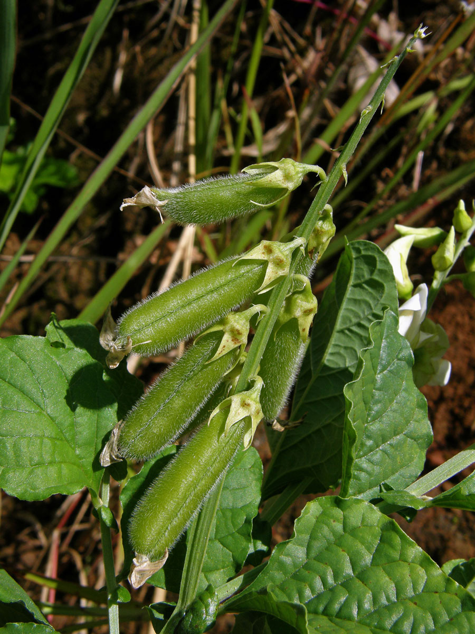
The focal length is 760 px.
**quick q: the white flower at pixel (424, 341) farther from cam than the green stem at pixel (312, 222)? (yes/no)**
yes

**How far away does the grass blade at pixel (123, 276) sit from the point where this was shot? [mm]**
The depth is 200 millimeters.

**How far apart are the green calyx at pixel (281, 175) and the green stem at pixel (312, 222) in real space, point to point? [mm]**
Looks like 10 millimeters.

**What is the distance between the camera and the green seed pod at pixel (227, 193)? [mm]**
Close to 137 millimeters.

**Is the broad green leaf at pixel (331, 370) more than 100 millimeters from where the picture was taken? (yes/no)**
yes

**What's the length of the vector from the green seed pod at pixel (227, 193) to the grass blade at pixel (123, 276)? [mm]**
Just about 70 millimeters.

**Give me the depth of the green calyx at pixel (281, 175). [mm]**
I'd estimate 133 millimeters.

